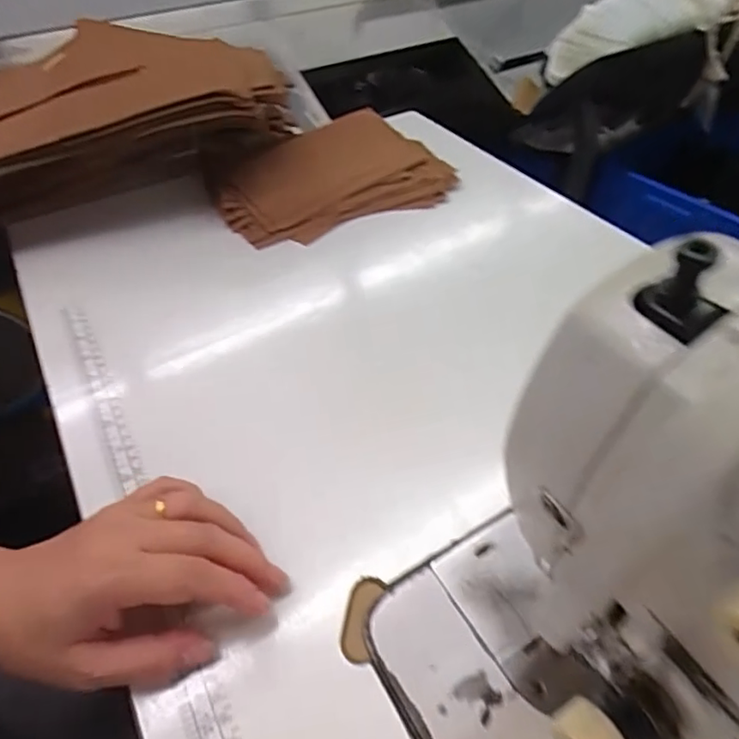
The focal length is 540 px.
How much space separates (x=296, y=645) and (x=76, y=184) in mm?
464

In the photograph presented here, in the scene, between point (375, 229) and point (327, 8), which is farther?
point (327, 8)

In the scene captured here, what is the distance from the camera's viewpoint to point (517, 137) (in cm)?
131.0

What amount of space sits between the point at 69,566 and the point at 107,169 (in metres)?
0.403

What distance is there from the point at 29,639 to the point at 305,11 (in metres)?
1.019

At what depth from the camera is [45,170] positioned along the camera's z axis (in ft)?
1.540

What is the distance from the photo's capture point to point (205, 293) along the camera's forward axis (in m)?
0.545

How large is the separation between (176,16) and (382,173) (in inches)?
23.50

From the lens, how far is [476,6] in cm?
107.5

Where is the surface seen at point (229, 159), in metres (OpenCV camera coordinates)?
(-0.163, -0.244, 0.603)

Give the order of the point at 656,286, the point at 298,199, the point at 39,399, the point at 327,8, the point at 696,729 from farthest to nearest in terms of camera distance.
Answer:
the point at 327,8 → the point at 39,399 → the point at 298,199 → the point at 696,729 → the point at 656,286

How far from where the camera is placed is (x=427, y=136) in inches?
27.46

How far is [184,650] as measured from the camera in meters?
0.278

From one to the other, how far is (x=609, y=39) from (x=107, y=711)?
1.217 m

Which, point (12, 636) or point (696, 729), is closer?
point (696, 729)

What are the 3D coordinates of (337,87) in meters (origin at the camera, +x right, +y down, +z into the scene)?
(-0.062, -0.540, 0.994)

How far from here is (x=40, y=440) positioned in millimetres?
806

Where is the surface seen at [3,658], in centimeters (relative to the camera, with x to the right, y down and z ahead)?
(-17.8, 13.9, 26.3)

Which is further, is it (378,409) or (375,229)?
(378,409)

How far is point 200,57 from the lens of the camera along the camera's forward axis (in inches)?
22.89

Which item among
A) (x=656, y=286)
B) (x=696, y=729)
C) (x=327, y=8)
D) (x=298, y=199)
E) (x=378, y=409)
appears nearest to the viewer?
(x=656, y=286)

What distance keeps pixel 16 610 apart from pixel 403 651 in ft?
0.631

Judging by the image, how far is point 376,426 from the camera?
2.259 ft
